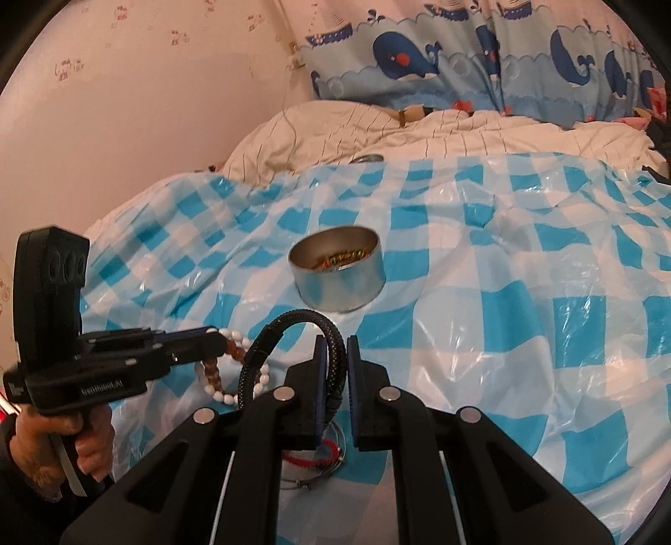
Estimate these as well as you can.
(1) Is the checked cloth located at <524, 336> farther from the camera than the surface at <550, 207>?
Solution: No.
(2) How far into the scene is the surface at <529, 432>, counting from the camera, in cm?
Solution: 9.1 cm.
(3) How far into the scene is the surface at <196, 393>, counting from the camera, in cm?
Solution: 21.1 cm.
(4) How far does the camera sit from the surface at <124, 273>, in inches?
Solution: 14.1 in.
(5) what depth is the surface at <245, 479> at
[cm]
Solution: 4.5 cm.
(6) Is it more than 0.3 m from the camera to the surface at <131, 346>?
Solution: No.
